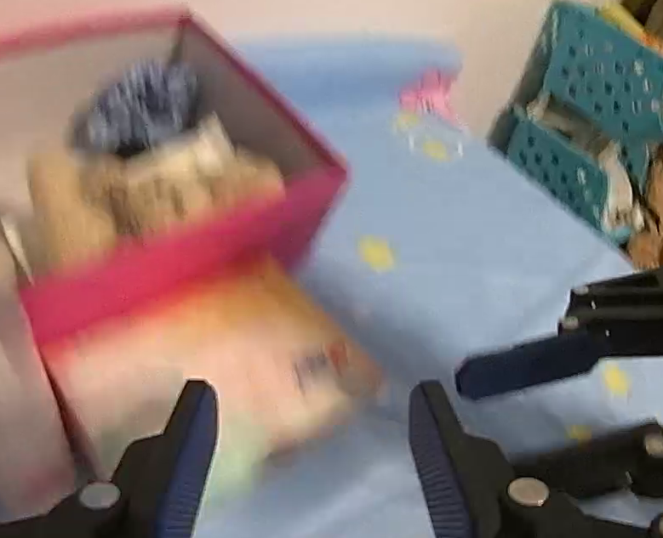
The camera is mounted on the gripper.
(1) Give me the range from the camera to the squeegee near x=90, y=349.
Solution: no squeegee visible
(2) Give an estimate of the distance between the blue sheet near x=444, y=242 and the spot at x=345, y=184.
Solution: 6.1 inches
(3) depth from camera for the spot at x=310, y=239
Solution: 11.3 inches
